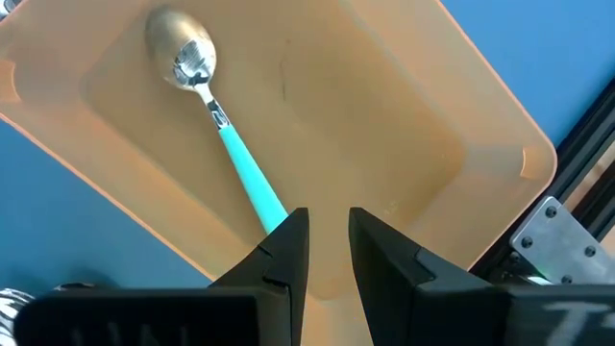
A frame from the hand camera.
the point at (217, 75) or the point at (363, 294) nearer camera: point at (363, 294)
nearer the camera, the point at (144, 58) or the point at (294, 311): point at (294, 311)
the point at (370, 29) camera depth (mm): 221
